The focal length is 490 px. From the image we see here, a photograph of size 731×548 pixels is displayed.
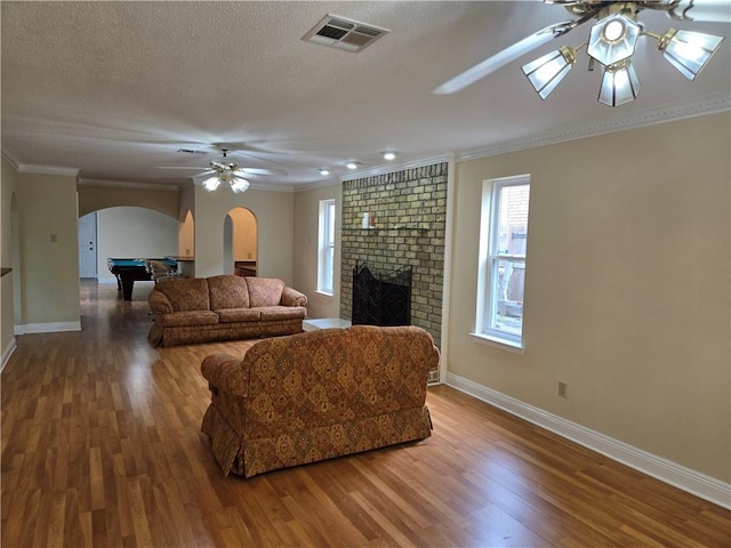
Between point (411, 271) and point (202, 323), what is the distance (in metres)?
2.91

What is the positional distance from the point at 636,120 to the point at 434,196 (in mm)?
2166

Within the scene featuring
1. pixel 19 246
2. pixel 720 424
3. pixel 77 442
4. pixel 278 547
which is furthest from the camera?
pixel 19 246

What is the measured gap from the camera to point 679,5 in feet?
4.89

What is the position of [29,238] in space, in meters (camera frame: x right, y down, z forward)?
(-4.60, -0.49, 6.71)

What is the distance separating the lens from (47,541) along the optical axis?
233 centimetres

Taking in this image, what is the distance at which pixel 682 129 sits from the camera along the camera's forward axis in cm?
304

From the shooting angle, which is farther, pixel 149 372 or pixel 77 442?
pixel 149 372

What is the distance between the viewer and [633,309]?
10.9 feet

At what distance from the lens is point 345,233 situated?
6.83 metres

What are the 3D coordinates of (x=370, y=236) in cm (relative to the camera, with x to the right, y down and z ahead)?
(7, -47, 623)

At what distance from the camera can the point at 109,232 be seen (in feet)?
44.1

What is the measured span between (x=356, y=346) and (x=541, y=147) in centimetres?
223

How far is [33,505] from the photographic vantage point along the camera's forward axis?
8.63 ft

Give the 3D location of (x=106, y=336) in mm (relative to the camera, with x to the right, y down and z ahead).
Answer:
(-3581, 862, 6789)

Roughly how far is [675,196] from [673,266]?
44cm

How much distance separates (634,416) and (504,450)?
91 cm

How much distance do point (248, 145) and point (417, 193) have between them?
1.86 meters

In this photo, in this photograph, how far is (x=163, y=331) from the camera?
6246mm

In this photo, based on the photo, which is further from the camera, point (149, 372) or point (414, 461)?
point (149, 372)

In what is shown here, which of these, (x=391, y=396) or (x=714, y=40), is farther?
(x=391, y=396)

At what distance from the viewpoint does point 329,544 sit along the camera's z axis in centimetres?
240

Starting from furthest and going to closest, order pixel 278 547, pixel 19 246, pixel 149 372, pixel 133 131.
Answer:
pixel 19 246 → pixel 149 372 → pixel 133 131 → pixel 278 547
